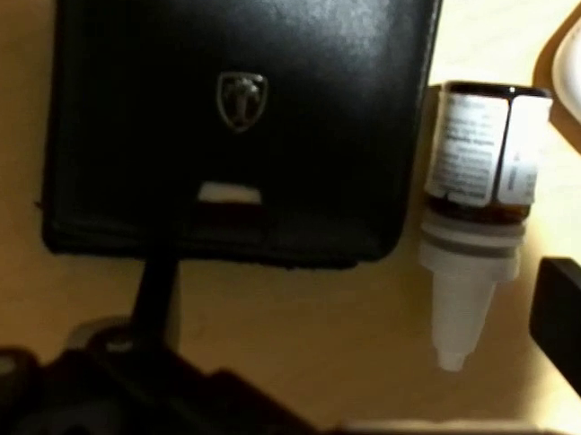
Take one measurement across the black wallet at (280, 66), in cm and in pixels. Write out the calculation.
Physical size ≈ 8.0 cm
Edge pixels: (54, 52), (426, 75)
Size in the image = sqrt((426 - 54)^2 + (75 - 52)^2) = 373 px
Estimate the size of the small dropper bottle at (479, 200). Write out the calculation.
Physical size ≈ 7.8 cm
Edge pixels: (453, 371), (498, 83)
Size in the image = sqrt((498 - 453)^2 + (371 - 83)^2) = 291 px
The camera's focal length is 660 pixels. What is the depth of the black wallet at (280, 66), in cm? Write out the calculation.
Distance from the camera = focal length * physical size / size in the image = 660 * 8.0 / 373 = 14.2 cm
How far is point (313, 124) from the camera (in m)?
0.142
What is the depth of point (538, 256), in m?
0.197
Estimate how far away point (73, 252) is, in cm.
15.0
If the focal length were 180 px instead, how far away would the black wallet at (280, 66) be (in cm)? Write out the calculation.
Distance from the camera = focal length * physical size / size in the image = 180 * 8.0 / 373 = 3.9 cm
